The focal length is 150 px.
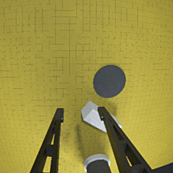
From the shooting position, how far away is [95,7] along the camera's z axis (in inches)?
11.78

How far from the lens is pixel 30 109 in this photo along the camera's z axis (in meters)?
0.36

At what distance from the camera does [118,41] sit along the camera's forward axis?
336 millimetres

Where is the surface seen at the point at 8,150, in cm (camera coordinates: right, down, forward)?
(-24.7, 21.7, 40.0)

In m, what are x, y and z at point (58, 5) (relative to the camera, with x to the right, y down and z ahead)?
(-0.060, -0.180, 0.284)

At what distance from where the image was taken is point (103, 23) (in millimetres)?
315

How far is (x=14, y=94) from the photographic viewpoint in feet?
1.11

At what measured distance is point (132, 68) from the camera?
1.200 feet

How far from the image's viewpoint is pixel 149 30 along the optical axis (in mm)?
339

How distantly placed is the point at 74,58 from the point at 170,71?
11.53 inches

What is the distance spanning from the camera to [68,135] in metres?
0.41

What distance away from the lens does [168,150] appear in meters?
0.53

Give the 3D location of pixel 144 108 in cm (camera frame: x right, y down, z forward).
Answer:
(17.7, 6.9, 41.9)
